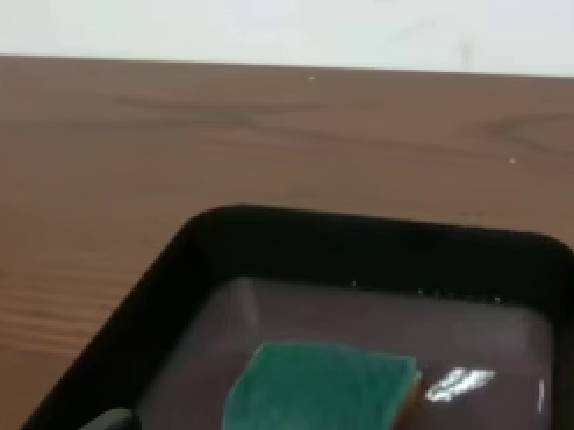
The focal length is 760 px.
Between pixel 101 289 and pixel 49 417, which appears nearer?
pixel 49 417

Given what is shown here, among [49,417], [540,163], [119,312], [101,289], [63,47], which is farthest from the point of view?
[63,47]

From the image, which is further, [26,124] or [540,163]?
[26,124]

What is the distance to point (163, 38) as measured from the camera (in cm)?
66.9

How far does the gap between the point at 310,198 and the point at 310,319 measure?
0.114 metres

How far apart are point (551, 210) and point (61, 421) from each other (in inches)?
10.97

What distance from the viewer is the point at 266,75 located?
63.4 centimetres

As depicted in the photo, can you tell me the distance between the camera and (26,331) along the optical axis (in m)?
0.395

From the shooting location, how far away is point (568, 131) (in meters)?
0.503

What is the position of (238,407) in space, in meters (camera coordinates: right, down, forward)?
(-0.017, 0.073, 0.296)

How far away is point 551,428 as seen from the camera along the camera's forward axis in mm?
293

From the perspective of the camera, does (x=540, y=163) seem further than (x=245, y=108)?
No

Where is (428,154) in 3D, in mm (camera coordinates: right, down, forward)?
(95, -40, 496)

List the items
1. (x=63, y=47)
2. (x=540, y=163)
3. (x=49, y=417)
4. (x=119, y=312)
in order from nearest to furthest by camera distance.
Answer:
1. (x=49, y=417)
2. (x=119, y=312)
3. (x=540, y=163)
4. (x=63, y=47)

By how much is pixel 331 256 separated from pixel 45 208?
0.204m

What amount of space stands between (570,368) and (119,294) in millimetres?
231

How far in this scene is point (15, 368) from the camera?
0.373 metres

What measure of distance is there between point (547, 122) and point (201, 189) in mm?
244

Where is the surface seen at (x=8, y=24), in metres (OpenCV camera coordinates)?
(-0.241, -0.169, 0.709)

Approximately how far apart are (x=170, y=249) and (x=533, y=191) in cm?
21.8

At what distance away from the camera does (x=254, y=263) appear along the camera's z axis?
39.6cm

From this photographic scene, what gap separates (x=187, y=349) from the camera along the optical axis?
0.364m

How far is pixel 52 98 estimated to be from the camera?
638 millimetres
